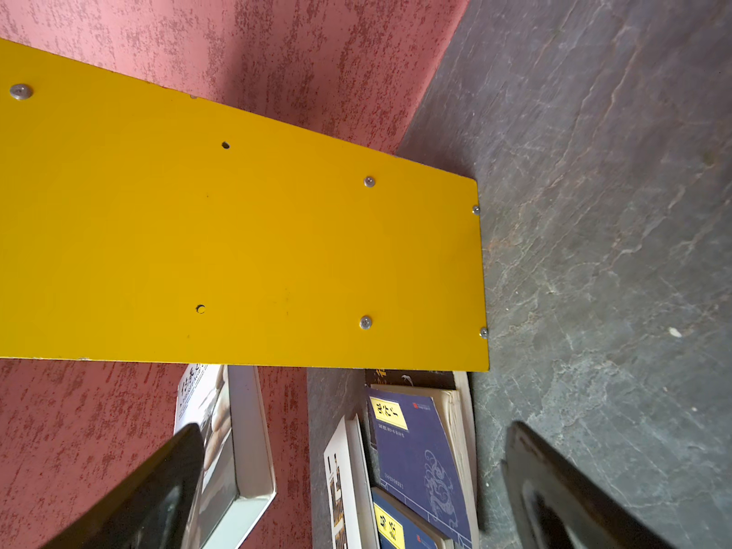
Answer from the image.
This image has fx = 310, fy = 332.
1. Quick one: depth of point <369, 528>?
46.3 centimetres.
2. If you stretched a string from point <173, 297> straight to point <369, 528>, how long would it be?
43.9 centimetres.
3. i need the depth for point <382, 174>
31.0 centimetres.
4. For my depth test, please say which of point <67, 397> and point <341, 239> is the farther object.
Point <67, 397>.
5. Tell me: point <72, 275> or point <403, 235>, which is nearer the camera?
Point <72, 275>.
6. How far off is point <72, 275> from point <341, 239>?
19.2 centimetres.
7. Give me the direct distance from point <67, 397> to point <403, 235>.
94.7 centimetres.
